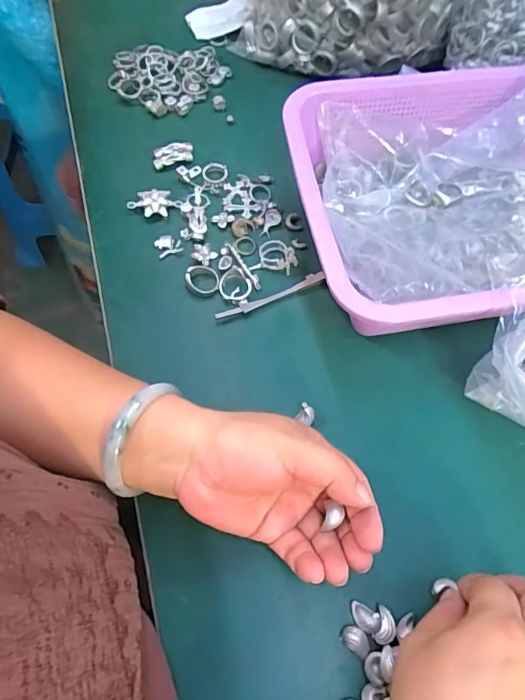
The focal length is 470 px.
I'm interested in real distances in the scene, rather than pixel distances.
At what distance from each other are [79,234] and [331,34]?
25.81 inches

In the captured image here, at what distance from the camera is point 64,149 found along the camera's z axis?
2.586ft

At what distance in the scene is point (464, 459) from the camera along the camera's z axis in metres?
0.317

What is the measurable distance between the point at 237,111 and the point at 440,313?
0.318 meters

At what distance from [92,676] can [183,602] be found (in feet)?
0.352

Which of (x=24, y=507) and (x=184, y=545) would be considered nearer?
(x=24, y=507)

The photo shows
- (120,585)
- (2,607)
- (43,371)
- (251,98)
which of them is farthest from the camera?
(251,98)

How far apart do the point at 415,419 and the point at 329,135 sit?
0.240m

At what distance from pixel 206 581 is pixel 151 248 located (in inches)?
10.23

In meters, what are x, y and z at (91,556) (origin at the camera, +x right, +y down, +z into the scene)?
(-0.076, 0.094, 0.213)

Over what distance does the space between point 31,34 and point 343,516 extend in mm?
736

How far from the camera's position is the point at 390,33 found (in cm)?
44.4

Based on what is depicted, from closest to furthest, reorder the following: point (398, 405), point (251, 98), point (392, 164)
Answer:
point (398, 405), point (392, 164), point (251, 98)

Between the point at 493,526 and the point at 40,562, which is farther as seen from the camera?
the point at 493,526

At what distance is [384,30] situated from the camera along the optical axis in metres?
0.440

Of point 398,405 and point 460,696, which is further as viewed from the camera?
point 398,405

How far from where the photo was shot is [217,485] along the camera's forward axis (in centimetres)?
24.6

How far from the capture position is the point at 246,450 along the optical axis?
238mm

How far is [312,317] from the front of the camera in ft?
1.220

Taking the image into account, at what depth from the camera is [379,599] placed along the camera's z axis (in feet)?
0.923

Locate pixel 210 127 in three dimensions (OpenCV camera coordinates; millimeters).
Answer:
(-48, -213, 463)

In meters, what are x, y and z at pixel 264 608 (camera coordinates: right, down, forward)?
(0.002, 0.158, 0.280)

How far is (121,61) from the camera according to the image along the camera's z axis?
49.7 cm
